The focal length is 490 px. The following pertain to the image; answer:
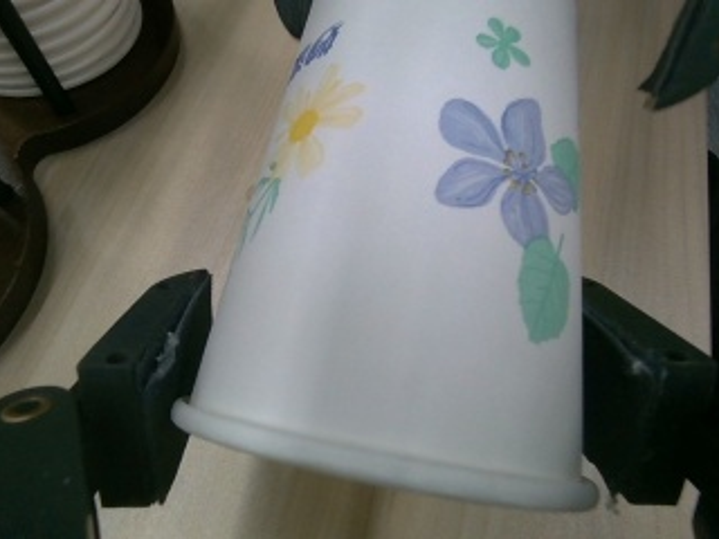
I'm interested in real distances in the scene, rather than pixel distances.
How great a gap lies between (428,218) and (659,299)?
5.49 inches

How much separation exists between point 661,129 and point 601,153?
30 millimetres

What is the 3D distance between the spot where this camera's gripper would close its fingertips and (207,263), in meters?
0.07

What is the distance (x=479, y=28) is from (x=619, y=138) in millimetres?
151

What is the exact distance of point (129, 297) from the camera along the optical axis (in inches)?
5.83

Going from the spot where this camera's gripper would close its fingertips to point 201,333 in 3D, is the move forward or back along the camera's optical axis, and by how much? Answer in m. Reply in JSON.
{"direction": "back", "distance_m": 0.034}

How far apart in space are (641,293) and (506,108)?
0.13 metres

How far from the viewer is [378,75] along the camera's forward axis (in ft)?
0.21

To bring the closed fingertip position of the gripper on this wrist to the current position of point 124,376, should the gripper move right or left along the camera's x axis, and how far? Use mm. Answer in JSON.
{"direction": "left", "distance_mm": 31}

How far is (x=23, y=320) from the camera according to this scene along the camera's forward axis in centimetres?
14.2

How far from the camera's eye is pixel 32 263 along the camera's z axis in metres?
0.14

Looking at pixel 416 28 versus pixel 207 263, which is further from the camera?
pixel 207 263

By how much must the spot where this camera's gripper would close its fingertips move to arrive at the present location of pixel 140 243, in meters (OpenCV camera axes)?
(-0.074, -0.016, 0.042)

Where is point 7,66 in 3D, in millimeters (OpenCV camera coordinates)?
(-115, -67, 150)

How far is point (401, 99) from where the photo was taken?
6.2 cm

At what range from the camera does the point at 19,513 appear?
4.1 cm

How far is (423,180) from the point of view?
5.7 centimetres

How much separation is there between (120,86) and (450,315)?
168 mm

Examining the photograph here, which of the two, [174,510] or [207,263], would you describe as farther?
[207,263]

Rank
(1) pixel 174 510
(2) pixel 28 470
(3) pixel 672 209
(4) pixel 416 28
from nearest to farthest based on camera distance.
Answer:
(2) pixel 28 470, (4) pixel 416 28, (1) pixel 174 510, (3) pixel 672 209

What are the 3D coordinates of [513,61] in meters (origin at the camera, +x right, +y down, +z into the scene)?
(0.020, -0.027, 0.066)

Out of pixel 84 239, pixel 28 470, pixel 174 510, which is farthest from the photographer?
pixel 84 239

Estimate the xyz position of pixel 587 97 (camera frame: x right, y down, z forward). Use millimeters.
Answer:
(90, -68, 199)

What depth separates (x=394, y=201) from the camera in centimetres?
5.6

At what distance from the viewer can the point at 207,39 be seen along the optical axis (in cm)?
19.8

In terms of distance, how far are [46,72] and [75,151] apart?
2.9 centimetres

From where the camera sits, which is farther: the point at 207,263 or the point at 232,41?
the point at 232,41
